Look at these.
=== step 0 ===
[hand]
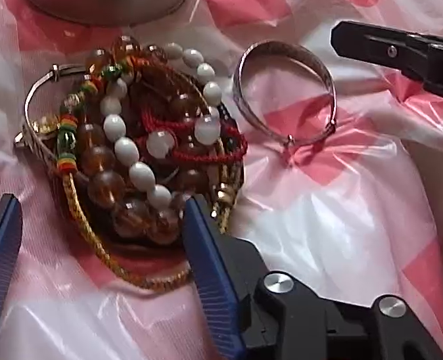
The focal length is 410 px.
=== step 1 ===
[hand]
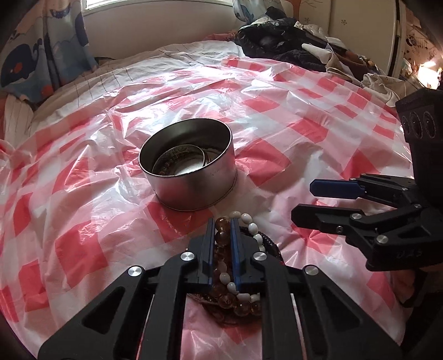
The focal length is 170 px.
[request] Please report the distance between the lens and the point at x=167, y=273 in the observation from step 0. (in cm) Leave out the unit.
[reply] 13.3
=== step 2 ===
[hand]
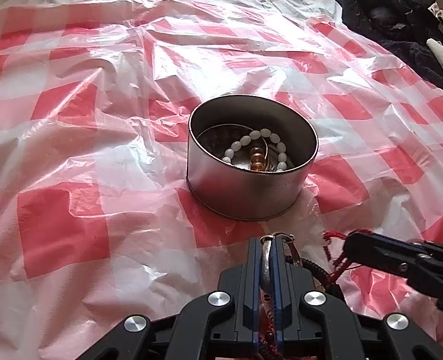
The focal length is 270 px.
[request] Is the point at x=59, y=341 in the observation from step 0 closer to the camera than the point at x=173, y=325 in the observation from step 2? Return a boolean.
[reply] False
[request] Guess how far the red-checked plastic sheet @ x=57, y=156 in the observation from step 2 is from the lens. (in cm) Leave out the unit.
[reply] 15.8
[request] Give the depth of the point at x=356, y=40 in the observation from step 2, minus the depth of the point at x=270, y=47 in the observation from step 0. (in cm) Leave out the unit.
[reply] 29.4
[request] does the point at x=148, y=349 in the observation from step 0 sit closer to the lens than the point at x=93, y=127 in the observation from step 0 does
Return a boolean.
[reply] True
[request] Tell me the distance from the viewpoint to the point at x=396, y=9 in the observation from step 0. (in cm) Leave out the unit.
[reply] 26.9
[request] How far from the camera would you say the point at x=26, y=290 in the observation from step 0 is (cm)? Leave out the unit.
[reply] 10.6
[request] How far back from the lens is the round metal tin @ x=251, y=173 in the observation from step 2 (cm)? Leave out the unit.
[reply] 16.7
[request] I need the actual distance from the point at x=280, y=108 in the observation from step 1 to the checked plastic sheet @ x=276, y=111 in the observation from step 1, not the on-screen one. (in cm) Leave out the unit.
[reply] 1.3
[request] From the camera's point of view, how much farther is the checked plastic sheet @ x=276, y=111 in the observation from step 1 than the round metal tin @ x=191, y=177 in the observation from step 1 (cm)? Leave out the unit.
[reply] 13.8
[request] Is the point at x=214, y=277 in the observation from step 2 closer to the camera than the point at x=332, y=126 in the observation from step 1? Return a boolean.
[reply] True
